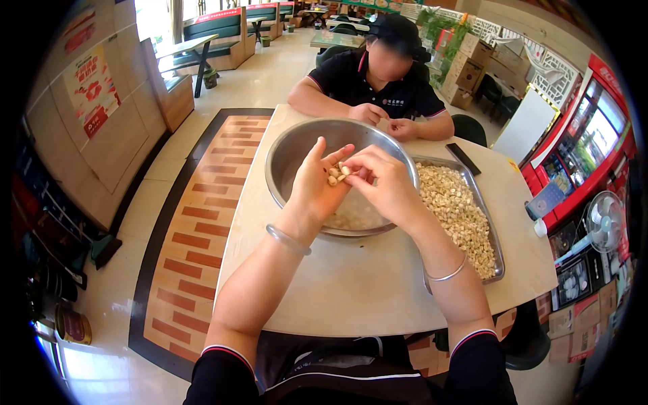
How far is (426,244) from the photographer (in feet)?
0.822

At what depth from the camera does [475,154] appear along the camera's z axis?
0.659 meters

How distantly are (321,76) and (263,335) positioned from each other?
873mm

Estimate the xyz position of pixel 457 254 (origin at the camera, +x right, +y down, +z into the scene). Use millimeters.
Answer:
(184, 69, 242)

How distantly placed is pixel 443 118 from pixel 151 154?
2235 millimetres

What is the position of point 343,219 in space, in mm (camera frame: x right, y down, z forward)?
(34, 28, 407)

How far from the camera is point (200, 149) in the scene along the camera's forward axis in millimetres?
2810

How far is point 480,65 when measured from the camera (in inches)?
70.70

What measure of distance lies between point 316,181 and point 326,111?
16.19 inches

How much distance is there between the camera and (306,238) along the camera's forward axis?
0.873 ft

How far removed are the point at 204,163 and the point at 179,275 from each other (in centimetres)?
88.0

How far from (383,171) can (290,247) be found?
0.500 feet

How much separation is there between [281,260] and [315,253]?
15.4cm

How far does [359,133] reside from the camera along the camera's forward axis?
45.1 centimetres

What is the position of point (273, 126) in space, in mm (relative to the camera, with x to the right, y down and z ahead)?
(-164, -245, 603)

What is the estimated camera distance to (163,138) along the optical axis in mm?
1453

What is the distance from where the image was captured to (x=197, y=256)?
3.398 feet

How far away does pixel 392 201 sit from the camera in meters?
0.255
